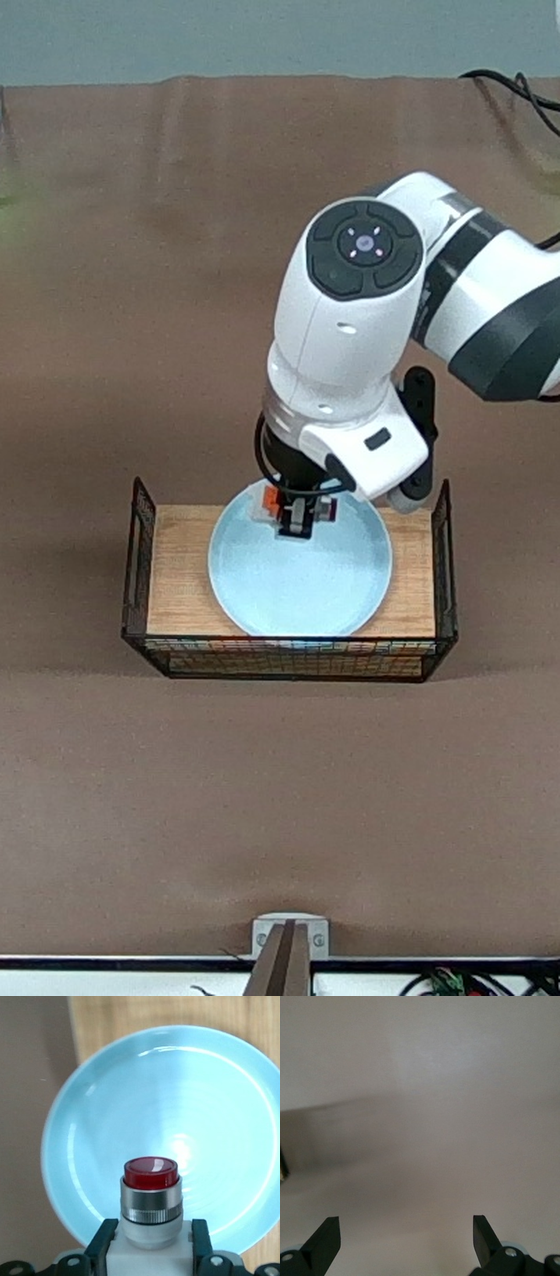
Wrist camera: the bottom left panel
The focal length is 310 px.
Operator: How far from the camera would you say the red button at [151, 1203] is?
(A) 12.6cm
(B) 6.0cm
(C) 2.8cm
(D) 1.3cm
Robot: A
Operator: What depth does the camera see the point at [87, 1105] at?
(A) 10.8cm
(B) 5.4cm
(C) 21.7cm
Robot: C
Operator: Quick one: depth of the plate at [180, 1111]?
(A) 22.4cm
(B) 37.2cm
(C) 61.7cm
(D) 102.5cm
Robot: A
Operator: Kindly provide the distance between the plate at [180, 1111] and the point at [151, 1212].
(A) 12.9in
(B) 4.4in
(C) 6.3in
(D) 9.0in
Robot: B
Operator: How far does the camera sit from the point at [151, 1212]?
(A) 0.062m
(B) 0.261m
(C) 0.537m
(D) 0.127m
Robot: D
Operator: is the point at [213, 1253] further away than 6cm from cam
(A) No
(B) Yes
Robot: B
